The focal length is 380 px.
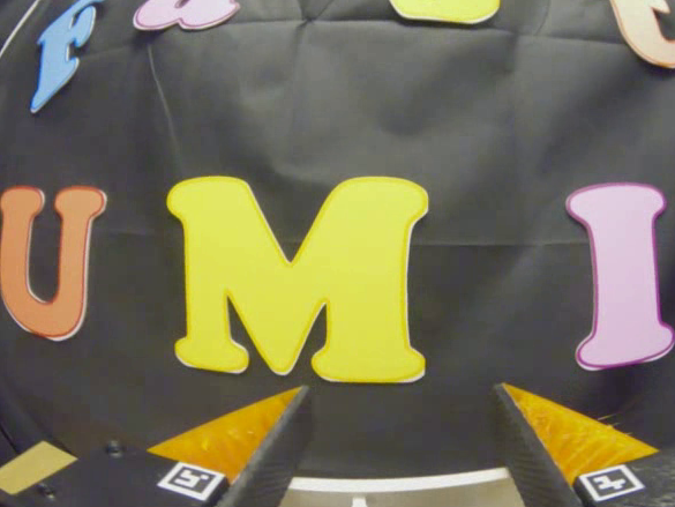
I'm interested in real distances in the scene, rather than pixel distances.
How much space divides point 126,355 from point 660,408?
2.864 ft

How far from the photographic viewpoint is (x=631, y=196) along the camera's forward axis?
38.5 centimetres

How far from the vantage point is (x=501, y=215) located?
1.410 feet

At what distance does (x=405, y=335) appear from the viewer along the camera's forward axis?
1.455ft

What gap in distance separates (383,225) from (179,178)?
300 mm

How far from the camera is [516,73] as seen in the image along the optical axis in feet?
1.41

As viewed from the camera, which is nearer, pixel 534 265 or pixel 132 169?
pixel 534 265

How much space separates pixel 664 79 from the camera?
14.19 inches

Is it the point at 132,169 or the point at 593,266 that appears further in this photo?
the point at 132,169

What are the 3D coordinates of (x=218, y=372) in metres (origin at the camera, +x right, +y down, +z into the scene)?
(-0.174, 0.189, 0.477)

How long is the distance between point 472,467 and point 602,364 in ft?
0.83

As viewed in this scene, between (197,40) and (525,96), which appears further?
(197,40)

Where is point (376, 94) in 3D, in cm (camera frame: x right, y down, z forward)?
(4.6, -24.6, 45.6)

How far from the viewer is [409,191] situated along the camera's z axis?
44.2cm

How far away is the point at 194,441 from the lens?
101 mm

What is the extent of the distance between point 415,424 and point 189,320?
34.6 centimetres

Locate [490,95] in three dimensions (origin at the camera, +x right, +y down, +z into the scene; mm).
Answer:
(207, -252, 436)

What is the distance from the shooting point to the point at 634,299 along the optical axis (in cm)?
37.7

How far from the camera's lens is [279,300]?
0.46 m

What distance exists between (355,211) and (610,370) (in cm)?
44.1

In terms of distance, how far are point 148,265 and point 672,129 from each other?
84.1cm
